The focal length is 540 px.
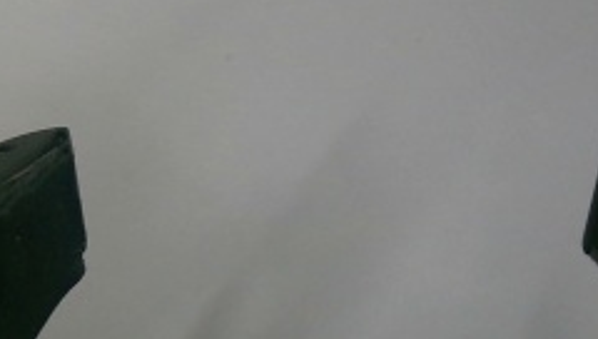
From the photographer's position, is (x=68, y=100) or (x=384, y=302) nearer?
(x=384, y=302)

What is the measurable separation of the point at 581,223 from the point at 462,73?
6.9cm

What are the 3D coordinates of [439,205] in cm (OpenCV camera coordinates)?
(4.7, 1.2, 18.3)

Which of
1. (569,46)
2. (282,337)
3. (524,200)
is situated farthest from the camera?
(569,46)

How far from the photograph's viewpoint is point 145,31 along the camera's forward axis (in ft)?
0.671

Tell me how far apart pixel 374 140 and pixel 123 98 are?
90 millimetres

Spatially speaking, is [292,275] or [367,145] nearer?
[292,275]

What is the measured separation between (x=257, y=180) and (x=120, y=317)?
6.0 centimetres

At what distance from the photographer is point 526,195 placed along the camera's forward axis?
18.7 cm

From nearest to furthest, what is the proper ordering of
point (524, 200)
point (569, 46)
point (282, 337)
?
point (282, 337), point (524, 200), point (569, 46)

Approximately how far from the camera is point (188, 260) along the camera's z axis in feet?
0.551

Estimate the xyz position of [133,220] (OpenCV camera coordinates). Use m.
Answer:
(-0.053, 0.016, 0.172)

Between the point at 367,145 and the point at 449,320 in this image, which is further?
the point at 367,145

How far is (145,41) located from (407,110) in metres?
0.101

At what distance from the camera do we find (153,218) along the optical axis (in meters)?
0.173

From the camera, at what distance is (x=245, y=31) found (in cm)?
20.8

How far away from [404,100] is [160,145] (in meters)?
0.089

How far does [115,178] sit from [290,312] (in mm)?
72

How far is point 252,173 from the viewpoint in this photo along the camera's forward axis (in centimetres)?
18.2

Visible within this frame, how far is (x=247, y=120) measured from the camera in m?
0.191

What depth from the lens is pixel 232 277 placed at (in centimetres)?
16.7

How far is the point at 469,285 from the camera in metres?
0.171

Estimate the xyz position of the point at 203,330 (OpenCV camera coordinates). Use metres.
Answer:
(-0.028, 0.047, 0.159)
